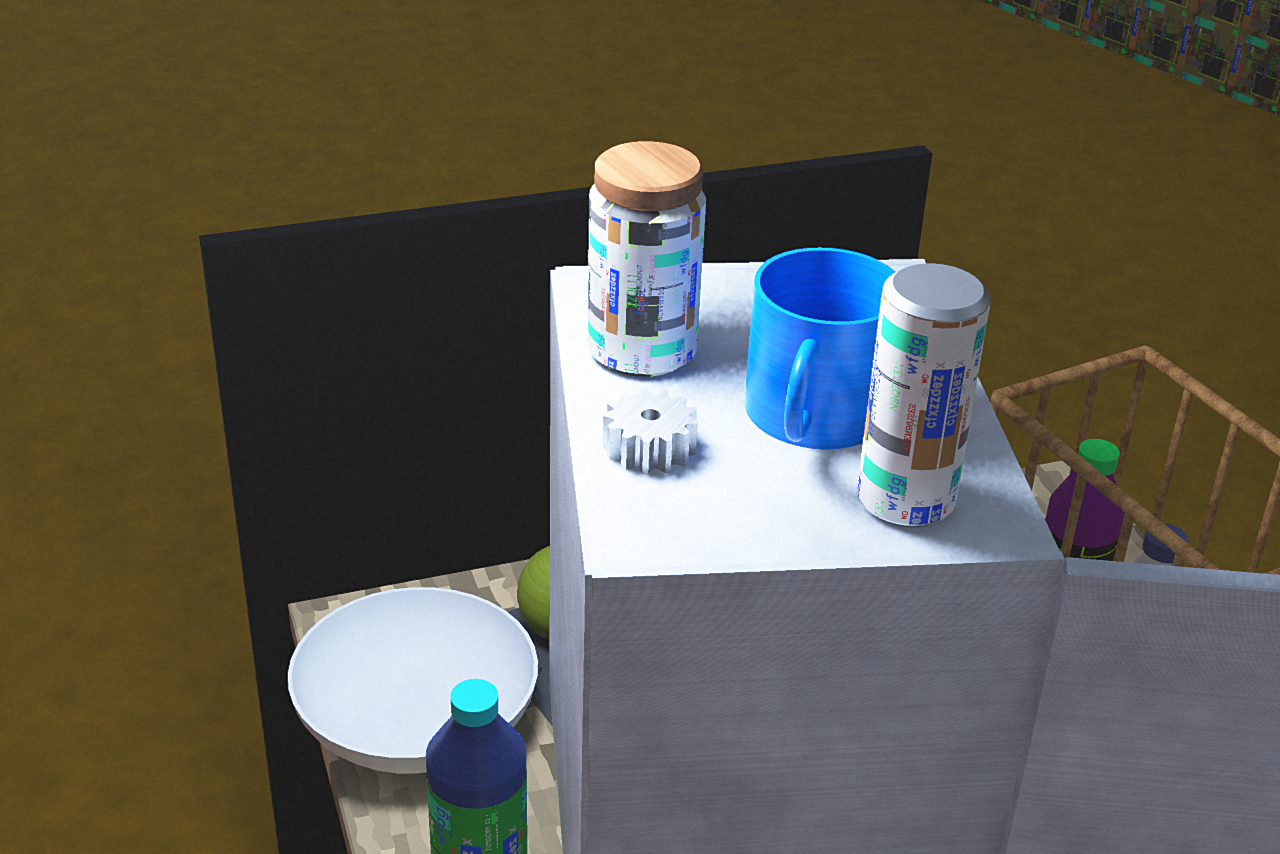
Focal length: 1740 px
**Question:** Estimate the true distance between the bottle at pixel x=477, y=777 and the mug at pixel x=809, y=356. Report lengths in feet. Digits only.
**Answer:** 1.2

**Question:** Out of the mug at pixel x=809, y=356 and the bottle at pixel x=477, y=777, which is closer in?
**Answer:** mug

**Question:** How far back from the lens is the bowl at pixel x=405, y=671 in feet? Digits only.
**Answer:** 4.4

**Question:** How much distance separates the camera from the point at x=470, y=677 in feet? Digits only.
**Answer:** 4.4

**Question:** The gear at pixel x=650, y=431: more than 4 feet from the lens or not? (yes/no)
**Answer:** No

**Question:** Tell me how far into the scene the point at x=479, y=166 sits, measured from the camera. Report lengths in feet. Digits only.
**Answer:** 13.3

